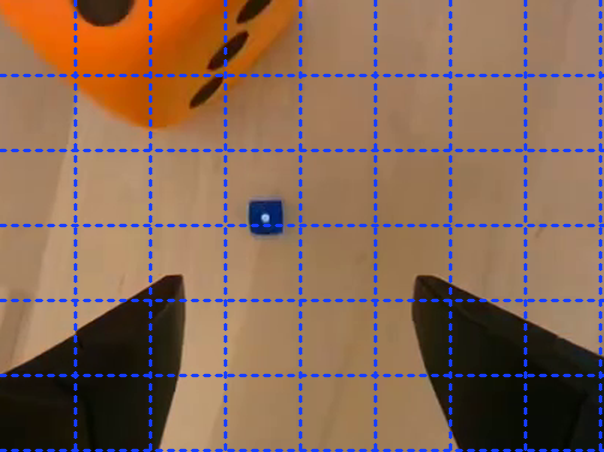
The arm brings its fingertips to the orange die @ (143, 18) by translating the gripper 4 centimetres left, 6 centimetres up and 4 centimetres forward.
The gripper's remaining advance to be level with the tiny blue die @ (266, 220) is 10 centimetres.
